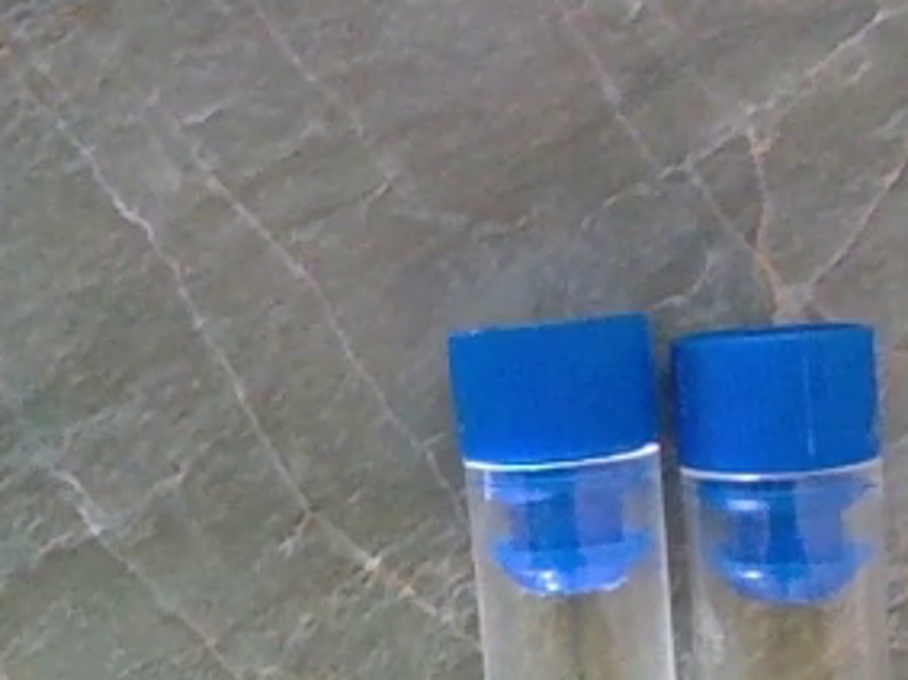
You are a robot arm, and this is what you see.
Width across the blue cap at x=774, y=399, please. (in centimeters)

1.5

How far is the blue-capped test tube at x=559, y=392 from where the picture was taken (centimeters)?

9.4

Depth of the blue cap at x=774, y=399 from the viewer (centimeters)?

9.2

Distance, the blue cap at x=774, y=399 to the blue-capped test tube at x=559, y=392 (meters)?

0.016

